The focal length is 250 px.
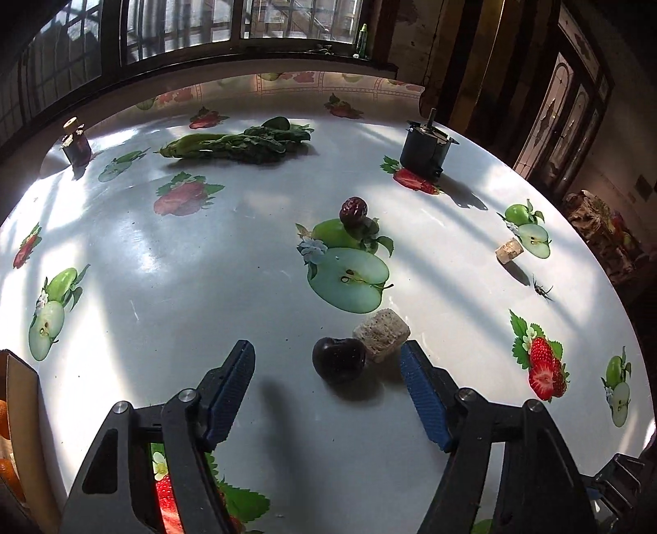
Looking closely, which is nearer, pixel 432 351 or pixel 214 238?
pixel 432 351

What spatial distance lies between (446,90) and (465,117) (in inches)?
8.03

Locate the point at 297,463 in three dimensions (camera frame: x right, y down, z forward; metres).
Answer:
(-0.015, 0.092, 0.100)

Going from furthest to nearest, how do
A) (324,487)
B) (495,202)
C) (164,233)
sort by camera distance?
(495,202) > (164,233) > (324,487)

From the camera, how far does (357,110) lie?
43.9 centimetres

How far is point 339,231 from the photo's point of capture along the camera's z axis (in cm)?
20.5

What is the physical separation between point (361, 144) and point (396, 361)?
311 millimetres

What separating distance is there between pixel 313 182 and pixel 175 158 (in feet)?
0.651

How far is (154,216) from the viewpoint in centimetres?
19.2

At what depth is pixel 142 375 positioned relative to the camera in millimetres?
111

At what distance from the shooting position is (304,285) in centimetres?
16.7

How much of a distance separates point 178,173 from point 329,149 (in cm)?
19.6

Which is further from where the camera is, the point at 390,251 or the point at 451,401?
the point at 390,251

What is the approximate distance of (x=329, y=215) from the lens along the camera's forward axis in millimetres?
215

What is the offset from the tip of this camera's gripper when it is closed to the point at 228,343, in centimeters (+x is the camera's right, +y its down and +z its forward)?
(-5.7, 0.4, 0.4)

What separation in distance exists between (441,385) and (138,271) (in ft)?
0.671

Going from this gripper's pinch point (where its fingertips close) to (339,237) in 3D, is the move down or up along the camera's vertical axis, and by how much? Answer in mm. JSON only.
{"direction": "up", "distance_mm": 66}

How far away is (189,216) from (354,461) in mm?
222

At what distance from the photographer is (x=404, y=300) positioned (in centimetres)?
17.0

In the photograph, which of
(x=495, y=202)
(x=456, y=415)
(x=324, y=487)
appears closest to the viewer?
(x=456, y=415)

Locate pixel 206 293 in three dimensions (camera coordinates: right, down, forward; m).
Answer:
(-0.079, 0.011, 0.153)

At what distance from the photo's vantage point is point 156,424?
0.057m

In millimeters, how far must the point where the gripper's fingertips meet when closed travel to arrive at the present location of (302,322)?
25

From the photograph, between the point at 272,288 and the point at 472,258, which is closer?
the point at 272,288

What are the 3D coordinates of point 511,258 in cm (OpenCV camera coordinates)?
(17.9, -1.8, 19.7)

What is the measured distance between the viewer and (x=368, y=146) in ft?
1.090

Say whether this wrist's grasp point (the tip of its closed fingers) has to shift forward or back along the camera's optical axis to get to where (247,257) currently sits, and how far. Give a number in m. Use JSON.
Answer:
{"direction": "forward", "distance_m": 0.045}
